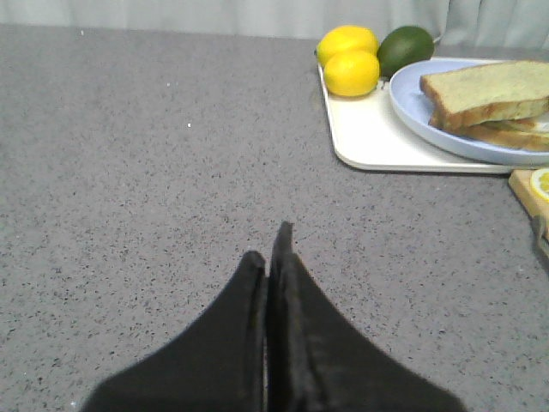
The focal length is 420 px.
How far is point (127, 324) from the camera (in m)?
0.292
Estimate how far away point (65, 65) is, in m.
0.588
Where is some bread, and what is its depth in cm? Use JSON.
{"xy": [475, 94], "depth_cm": 45.3}
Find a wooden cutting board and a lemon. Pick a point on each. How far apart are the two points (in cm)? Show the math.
Wooden cutting board: pixel (536, 206), depth ≈ 38.4 cm
Lemon: pixel (346, 38), depth ≈ 54.9 cm
Gap across the image ≈ 25.4 cm
Depth gap = 54.9 − 38.4 = 16.5 cm
Total distance = √(gap across the image² + depth gap²) = √(25.4² + 16.5²) = 30.3 cm
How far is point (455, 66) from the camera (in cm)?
58.9
